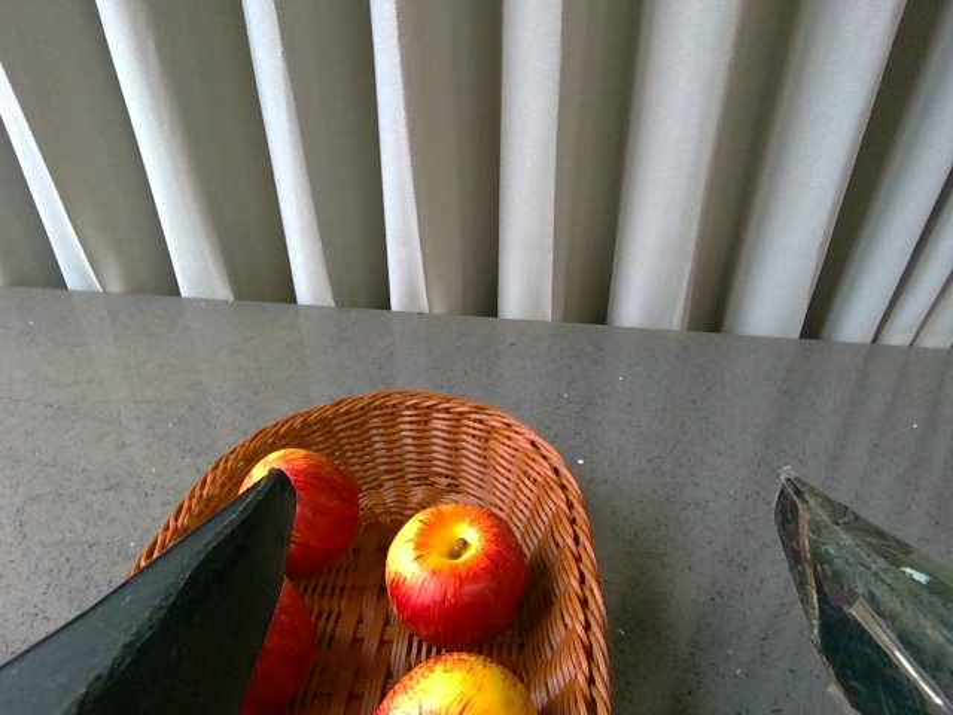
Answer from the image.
The red apple at column 454, row 569 is at a depth of 28.8 cm.
Distance from the fingertips to the wicker basket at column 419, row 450: 34.1 cm.
Depth-wise, along the approach, the streaked apple at column 454, row 684 lies in front of the fingers by 6.0 cm.
In the wrist camera view, aligning the jaws with the red apple at column 454, row 569 takes a move of 1.9 cm left and 16.0 cm down.
